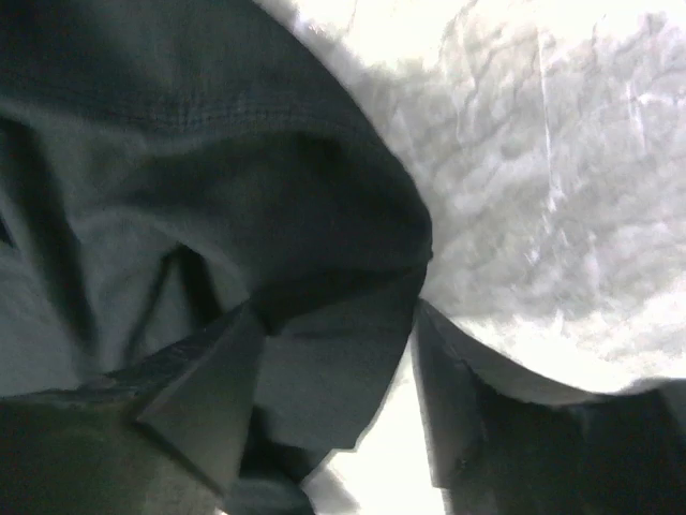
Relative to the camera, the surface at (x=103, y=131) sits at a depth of 120 millimeters.
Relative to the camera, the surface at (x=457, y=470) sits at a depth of 83 millimeters.
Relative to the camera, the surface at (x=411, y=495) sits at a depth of 208 millimeters.
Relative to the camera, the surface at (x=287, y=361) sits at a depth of 156 millimeters.
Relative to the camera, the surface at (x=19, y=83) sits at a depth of 115 millimeters.
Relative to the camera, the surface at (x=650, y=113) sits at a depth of 106 millimeters.
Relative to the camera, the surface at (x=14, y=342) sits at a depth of 197 millimeters.
